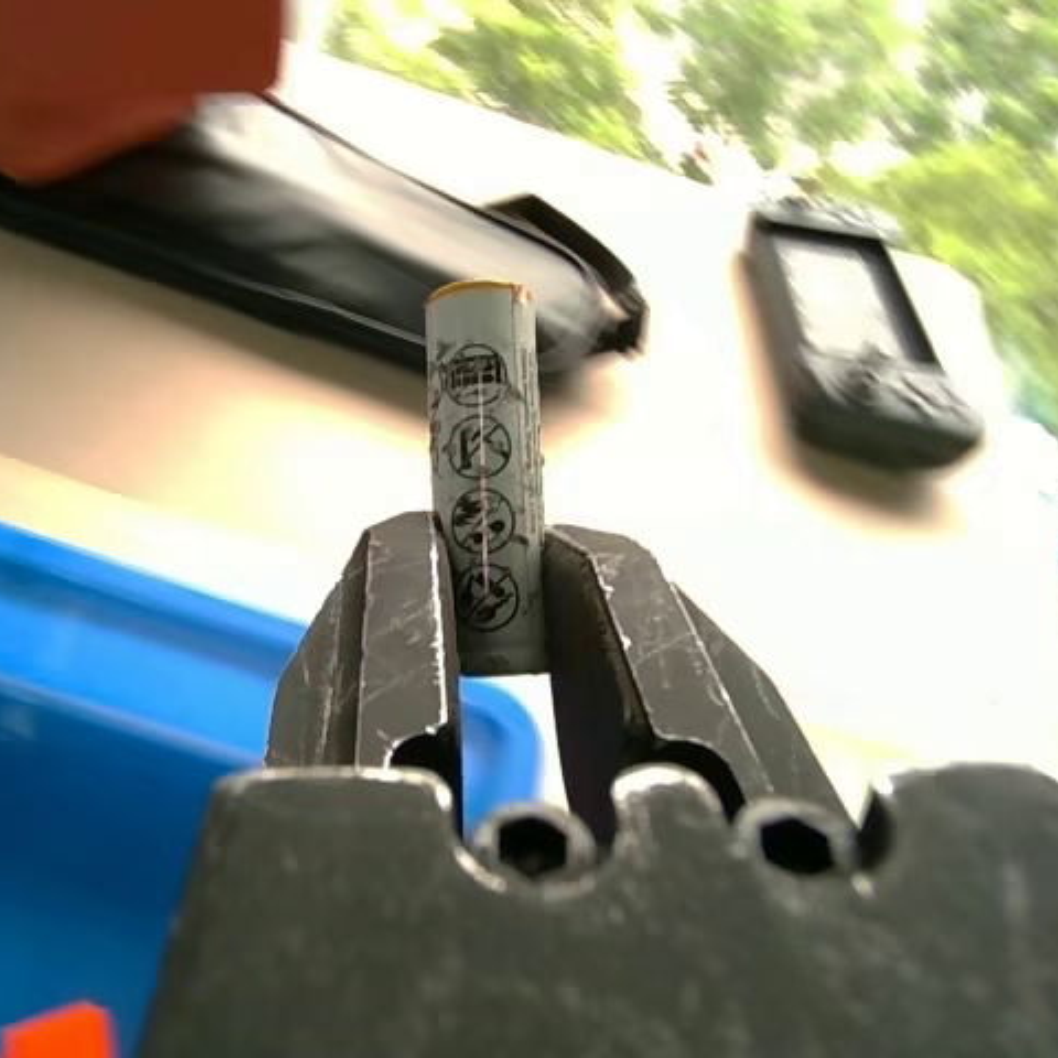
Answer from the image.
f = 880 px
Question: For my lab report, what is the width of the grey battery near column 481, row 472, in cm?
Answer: ~1.2 centimetres

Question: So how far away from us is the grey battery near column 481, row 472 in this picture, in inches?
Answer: ~3.9 inches

